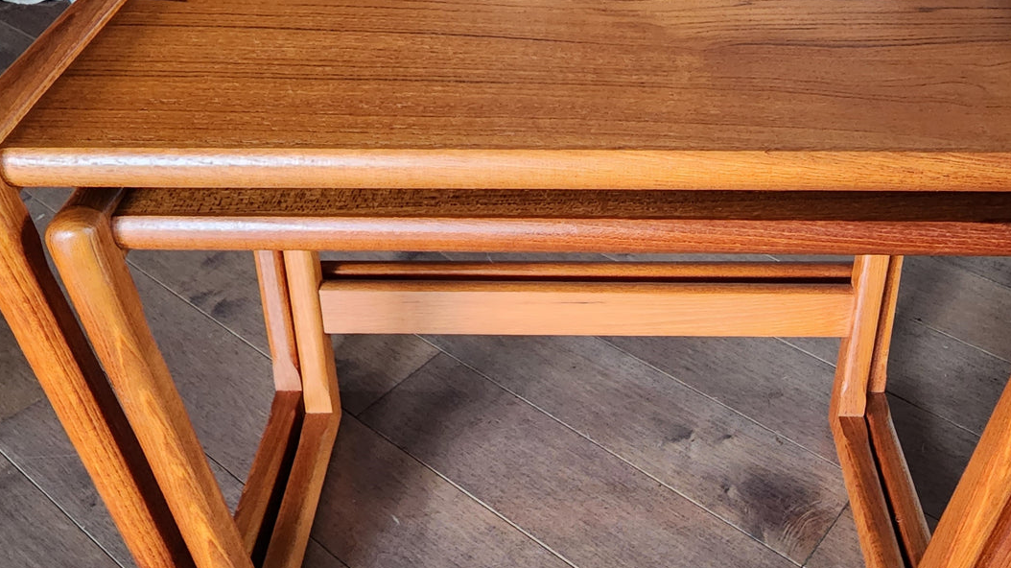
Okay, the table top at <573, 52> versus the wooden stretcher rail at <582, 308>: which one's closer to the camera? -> The table top.
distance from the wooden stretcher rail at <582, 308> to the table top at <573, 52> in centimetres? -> 28.1 centimetres.
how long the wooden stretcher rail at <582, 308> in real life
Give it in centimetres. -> 34.7 centimetres.
